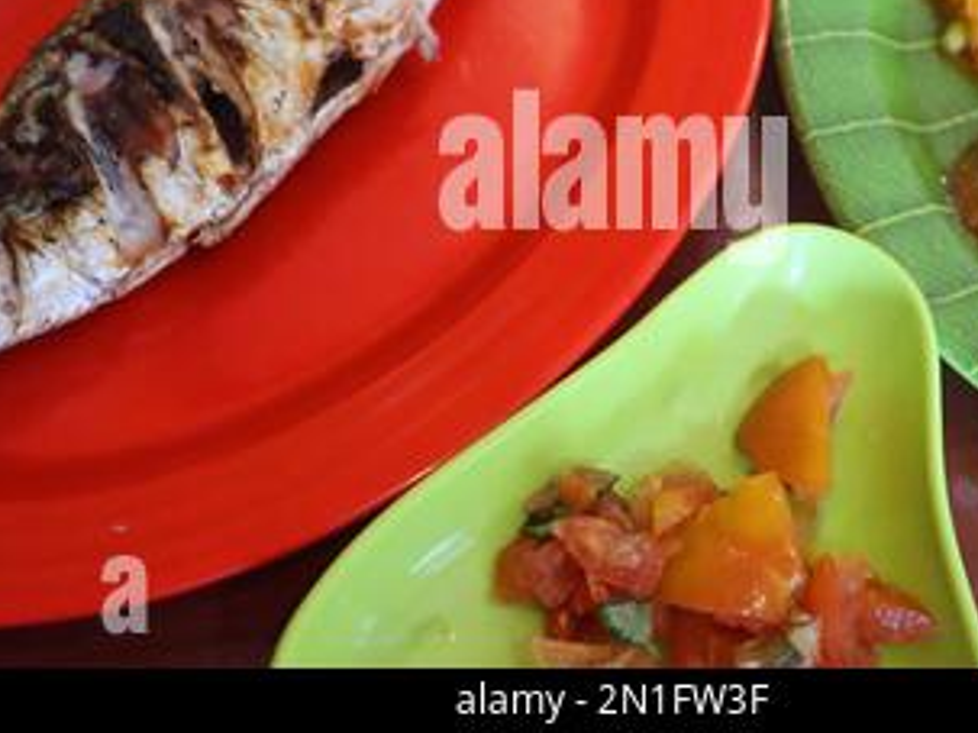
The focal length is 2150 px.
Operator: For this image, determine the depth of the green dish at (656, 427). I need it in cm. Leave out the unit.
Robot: 37.1
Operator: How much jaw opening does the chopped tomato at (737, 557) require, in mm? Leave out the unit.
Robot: 24
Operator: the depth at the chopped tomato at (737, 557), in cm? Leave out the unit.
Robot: 34.7
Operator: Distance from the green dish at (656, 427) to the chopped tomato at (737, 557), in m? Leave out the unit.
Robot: 0.033
